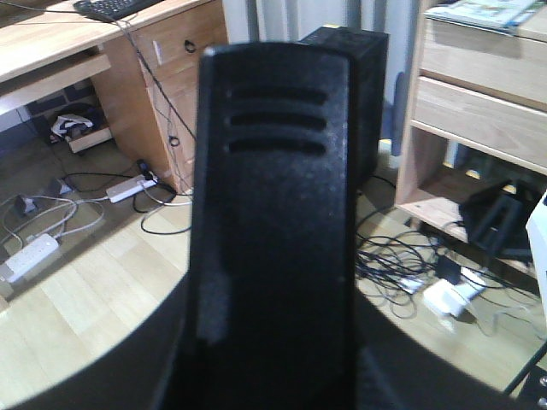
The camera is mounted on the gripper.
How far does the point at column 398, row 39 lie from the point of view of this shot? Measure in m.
1.55 metres
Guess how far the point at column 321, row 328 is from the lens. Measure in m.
0.08 metres
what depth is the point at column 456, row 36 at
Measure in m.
0.99 metres
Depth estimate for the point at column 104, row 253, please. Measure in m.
1.59 metres
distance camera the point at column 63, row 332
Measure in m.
1.35 metres
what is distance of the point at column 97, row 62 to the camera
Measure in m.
1.29 metres
